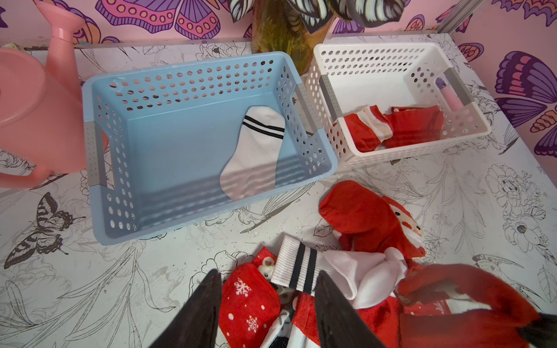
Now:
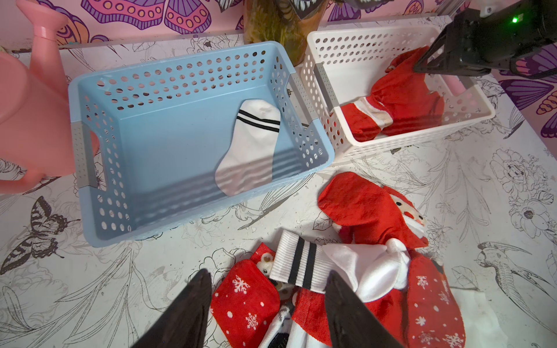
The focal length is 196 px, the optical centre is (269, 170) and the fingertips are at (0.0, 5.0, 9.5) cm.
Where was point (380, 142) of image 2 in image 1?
[381, 153]
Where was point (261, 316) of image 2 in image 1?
[261, 319]
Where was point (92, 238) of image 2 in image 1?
[102, 236]
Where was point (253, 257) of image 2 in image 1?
[255, 261]
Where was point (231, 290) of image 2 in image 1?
[233, 292]
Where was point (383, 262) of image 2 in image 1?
[381, 269]
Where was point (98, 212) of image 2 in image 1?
[107, 210]
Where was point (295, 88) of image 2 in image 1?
[301, 98]
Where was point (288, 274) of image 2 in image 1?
[289, 279]
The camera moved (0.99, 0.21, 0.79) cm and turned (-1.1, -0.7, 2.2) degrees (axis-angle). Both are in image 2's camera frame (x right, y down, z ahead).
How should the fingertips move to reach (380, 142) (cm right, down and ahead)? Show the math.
Same point in image 1: (381, 153)
Lens distortion: small
Without the rotation = (381, 153) rotated by (1.1, 0.7, -2.2) degrees = (384, 145)
Parallax in x = 384 - 380 = 4 px, too small to triangulate
Depth ~ 28.5 cm
Right of the camera ~ 16.3 cm
Down from the camera ~ -3.9 cm
From the fingertips = (right, down, depth) - fingertips = (16.3, -3.9, 28.5) - (0.0, 5.0, 9.5) = (16.3, -8.9, 19.0) cm
Between the fingers? no
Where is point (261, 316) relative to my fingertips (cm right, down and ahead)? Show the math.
Same point in image 1: (261, 319)
Lens distortion: small
Without the rotation = (261, 319) rotated by (1.1, 0.7, -2.2) degrees = (269, 313)
Parallax in x = 269 - 261 = 8 px, too small to triangulate
Depth ~ 24.2 cm
Right of the camera ~ -0.9 cm
Down from the camera ~ 17.0 cm
From the fingertips = (right, down, depth) - fingertips = (-0.9, 17.0, 24.2) - (0.0, 5.0, 9.5) = (-0.9, 12.0, 14.7) cm
Between the fingers? no
